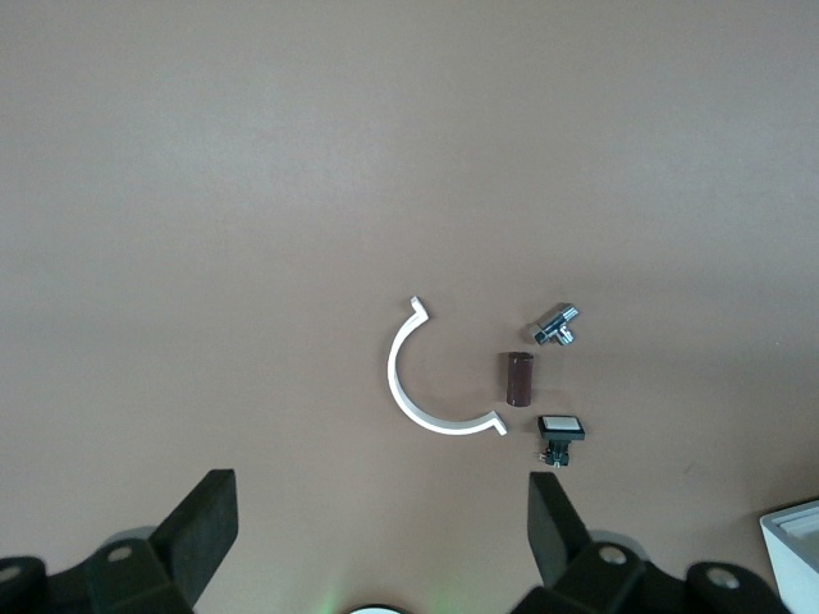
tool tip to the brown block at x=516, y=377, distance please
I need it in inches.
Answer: 17.6
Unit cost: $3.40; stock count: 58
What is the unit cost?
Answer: The unit cost is $3.40.
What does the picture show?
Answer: A white curved piece, a dark brown cylinder, a shiny metal fitting and a small black part with a light top lie on a plain surface, with black gripper fingers at the bottom edge.
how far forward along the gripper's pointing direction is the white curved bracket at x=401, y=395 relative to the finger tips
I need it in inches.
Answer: 17.2
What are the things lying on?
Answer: A plain greyish-beige surface
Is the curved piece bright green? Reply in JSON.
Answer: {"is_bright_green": false, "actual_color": "white"}
